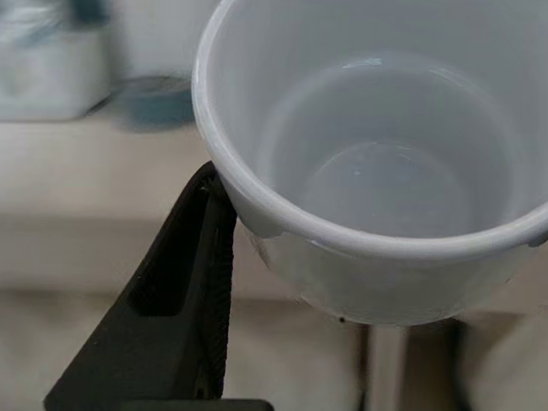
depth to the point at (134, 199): 53 centimeters
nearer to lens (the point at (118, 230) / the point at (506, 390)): The point at (118, 230)
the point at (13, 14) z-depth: 71 centimeters
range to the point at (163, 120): 70 centimeters
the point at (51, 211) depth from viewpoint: 52 centimeters
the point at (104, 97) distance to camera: 82 centimeters
